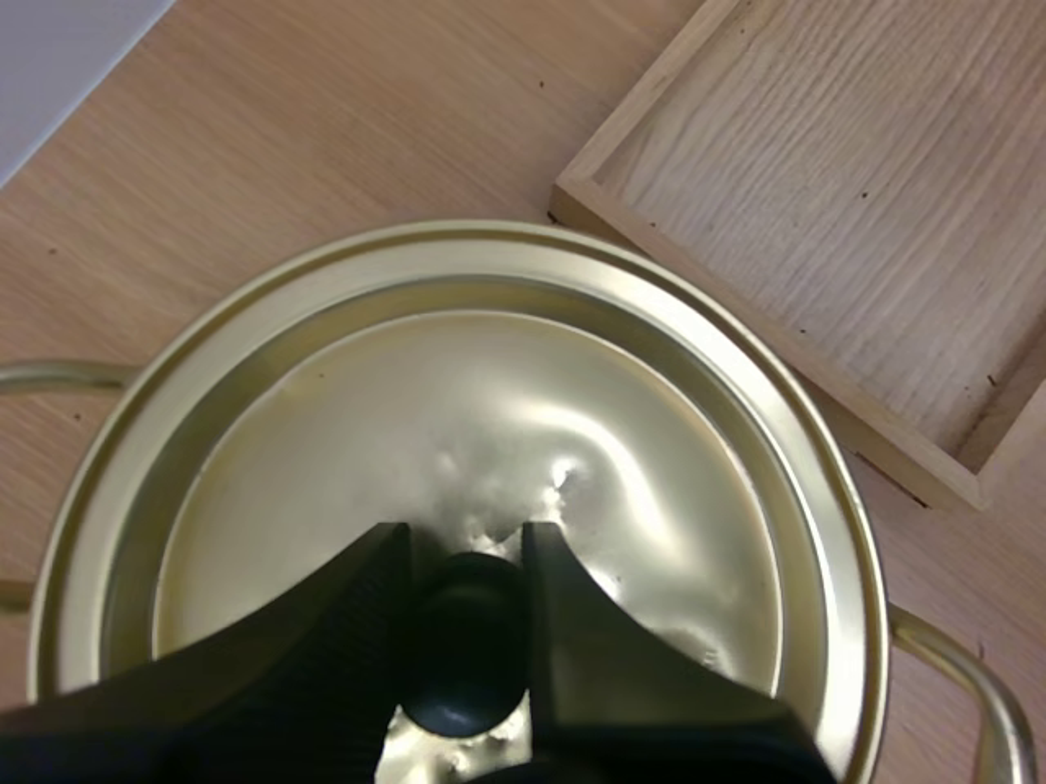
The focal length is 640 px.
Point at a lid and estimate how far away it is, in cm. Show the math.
Position in the image: (466, 379)
Edges: (97, 441), (866, 521)
Size in pixels = sqrt((866 - 97)^2 + (521 - 441)^2) = 773 px
Real size: about 16.0 cm
Depth = focal length * real size / size in pixels = 640 * 16.0 / 773 = 13.2 cm
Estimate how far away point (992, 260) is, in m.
0.210
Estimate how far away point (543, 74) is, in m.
0.220
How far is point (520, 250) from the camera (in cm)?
13.7
